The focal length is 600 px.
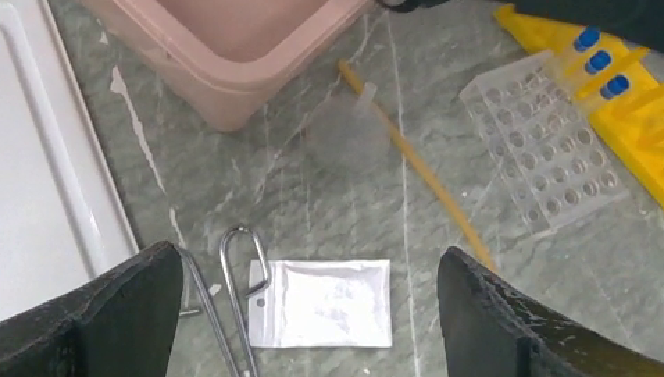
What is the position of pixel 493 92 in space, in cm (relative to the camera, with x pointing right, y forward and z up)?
(12.7, 47.1, 7.5)

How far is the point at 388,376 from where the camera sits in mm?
417

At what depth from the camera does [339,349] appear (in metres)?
0.41

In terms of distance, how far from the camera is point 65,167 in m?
0.40

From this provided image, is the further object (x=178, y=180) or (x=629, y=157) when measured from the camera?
(x=629, y=157)

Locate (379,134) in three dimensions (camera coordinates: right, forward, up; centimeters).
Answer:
(3.7, 46.5, 4.2)

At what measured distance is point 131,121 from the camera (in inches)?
16.79

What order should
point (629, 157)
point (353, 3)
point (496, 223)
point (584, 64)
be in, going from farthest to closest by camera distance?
1. point (629, 157)
2. point (496, 223)
3. point (584, 64)
4. point (353, 3)

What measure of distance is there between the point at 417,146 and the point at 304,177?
9.4cm

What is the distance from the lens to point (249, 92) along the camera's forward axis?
308mm

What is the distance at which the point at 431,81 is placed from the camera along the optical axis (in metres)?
0.49

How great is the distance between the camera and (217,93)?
0.37 m

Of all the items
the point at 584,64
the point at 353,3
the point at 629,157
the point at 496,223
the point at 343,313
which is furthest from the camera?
the point at 629,157

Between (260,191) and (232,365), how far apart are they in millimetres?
121

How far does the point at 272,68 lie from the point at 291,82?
0.16 meters

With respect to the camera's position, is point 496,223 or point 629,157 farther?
point 629,157

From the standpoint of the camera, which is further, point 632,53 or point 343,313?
point 632,53

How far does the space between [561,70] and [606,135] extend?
0.261ft

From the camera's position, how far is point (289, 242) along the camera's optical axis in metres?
0.43

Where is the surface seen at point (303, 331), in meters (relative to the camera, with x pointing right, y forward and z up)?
(-0.019, 0.407, -0.097)

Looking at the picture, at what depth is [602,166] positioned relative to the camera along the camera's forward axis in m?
0.46

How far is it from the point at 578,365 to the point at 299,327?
34.3 cm

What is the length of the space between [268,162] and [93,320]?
348 mm
